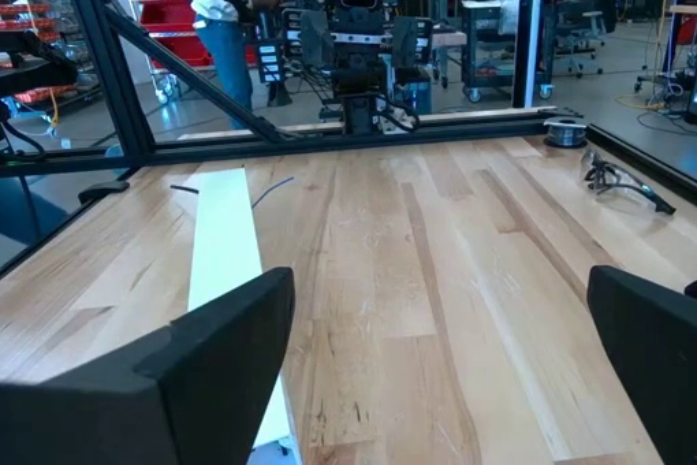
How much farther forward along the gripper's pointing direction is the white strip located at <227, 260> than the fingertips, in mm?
204 mm from the fingertips.
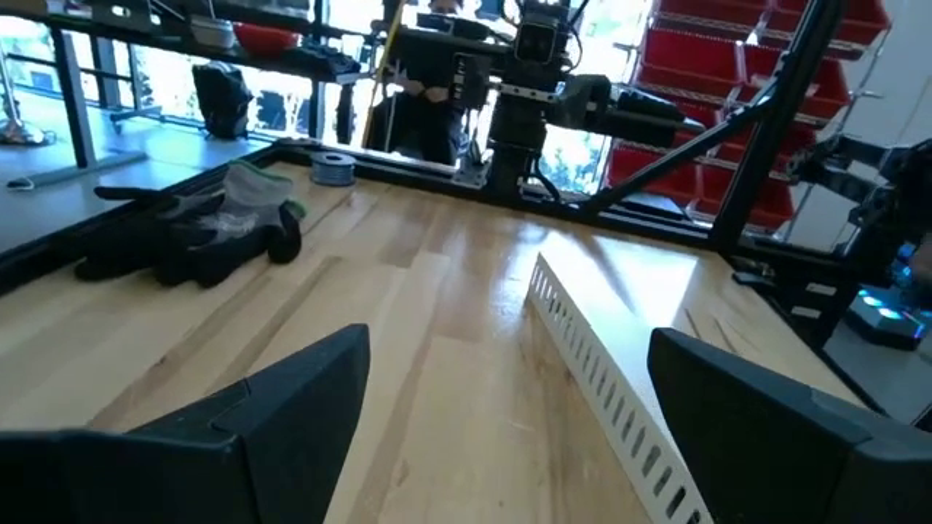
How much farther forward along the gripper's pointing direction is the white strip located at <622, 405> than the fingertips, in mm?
174 mm from the fingertips.
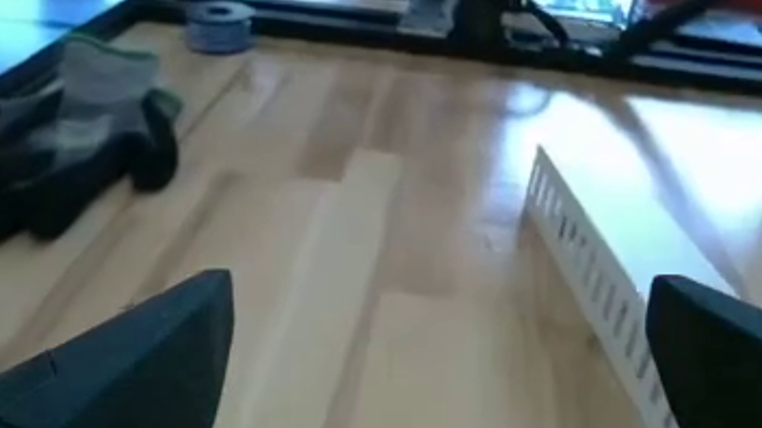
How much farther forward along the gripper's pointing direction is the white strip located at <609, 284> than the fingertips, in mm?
231 mm from the fingertips.
